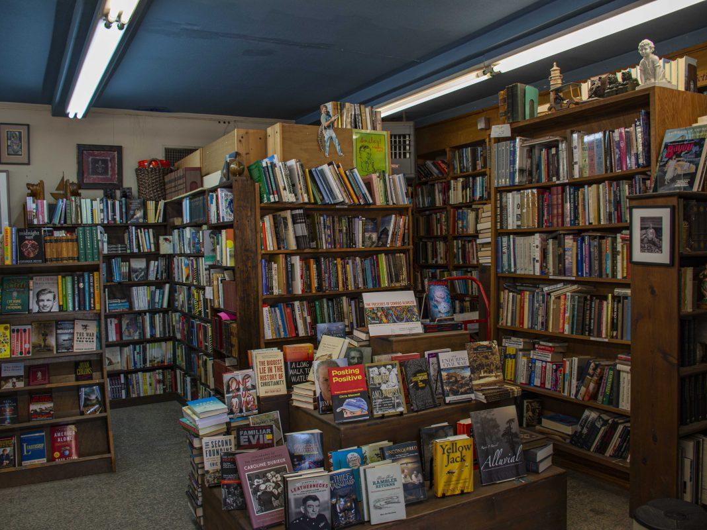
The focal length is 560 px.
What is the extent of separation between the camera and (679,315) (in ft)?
9.62

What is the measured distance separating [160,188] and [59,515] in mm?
4249

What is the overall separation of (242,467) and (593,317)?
8.14ft

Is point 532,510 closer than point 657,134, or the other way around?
point 532,510

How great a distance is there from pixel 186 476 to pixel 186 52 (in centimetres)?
366

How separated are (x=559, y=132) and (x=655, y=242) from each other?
144 centimetres

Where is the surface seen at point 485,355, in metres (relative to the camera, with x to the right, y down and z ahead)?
(0.71, 0.49, 2.98)

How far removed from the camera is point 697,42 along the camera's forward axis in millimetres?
4920

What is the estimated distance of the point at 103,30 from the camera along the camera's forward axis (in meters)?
3.93

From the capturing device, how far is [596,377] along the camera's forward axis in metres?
3.66

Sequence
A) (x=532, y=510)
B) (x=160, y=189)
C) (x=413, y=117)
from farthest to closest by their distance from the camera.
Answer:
1. (x=413, y=117)
2. (x=160, y=189)
3. (x=532, y=510)

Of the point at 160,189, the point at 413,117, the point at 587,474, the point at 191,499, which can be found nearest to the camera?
the point at 191,499

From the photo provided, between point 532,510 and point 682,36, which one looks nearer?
point 532,510

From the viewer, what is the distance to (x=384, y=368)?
8.78ft

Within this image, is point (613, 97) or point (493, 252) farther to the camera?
point (493, 252)

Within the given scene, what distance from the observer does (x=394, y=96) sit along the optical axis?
6277 millimetres

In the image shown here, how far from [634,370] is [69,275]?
3945mm

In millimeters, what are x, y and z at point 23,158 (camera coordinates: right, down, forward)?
(-3892, -1254, 6566)

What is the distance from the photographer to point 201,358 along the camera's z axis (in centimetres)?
564

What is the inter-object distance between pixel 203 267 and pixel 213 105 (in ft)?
8.62

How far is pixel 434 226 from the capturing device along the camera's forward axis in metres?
7.62

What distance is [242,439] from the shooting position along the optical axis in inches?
104

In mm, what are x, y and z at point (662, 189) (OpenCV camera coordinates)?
(1763, -432, 3165)
